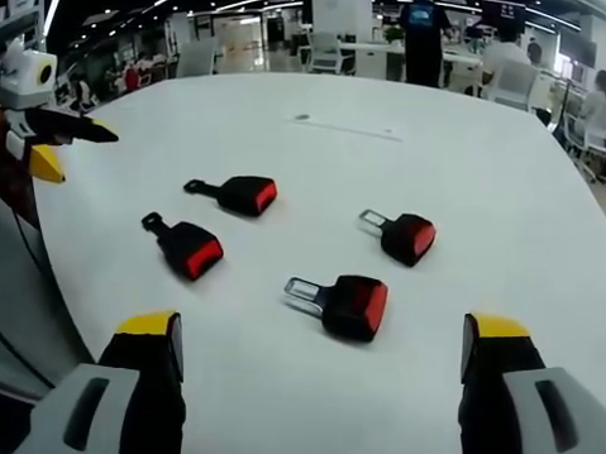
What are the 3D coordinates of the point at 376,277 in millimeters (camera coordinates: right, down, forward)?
(74, 53, 263)

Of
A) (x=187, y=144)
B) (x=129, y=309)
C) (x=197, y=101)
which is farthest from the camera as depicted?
(x=197, y=101)

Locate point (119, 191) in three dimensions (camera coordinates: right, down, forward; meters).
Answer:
(-0.353, -0.059, 0.424)

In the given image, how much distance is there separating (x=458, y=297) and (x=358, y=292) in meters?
0.110

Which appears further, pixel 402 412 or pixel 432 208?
pixel 432 208

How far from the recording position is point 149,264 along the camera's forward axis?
0.285m

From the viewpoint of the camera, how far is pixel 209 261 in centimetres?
27.3

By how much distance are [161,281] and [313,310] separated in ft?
0.559

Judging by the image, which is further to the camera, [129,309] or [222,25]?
[222,25]

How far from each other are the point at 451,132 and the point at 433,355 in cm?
58.0

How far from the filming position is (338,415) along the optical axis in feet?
0.532

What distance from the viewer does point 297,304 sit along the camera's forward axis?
0.246 metres

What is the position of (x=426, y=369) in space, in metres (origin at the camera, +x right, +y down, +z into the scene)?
(0.100, 0.121, 0.181)

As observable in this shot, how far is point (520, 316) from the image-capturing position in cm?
19.6

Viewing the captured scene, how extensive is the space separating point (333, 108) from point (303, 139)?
26.7 cm

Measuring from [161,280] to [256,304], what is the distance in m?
0.117

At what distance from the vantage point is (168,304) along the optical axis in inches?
9.61

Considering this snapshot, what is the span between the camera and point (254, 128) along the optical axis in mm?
622

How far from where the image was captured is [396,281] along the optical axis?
257 millimetres

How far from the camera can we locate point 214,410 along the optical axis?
165mm

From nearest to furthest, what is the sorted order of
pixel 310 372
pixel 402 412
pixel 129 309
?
pixel 402 412 → pixel 310 372 → pixel 129 309

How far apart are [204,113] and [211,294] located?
70.5 cm

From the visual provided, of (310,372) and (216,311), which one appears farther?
(216,311)
